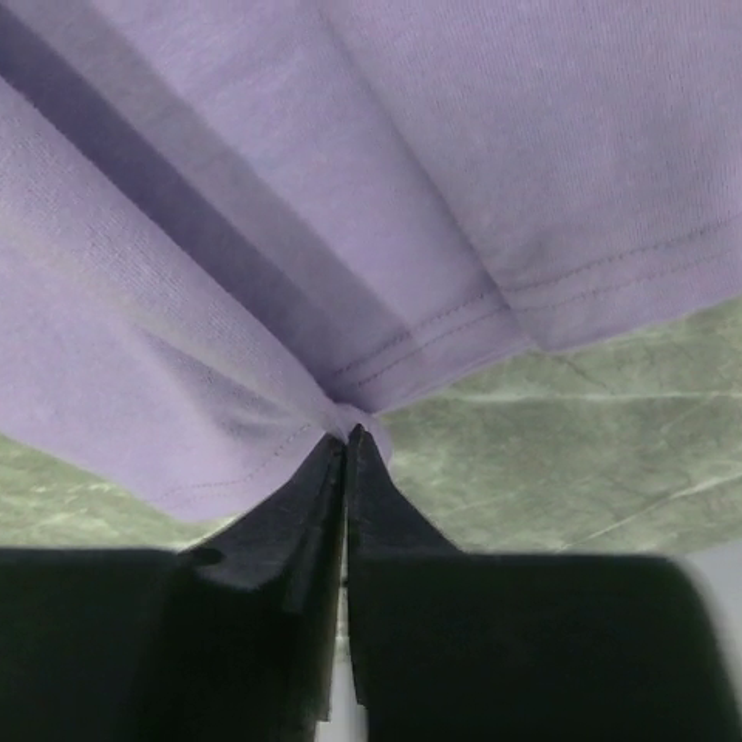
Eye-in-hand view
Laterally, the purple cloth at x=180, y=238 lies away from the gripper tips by 4 centimetres to the left.
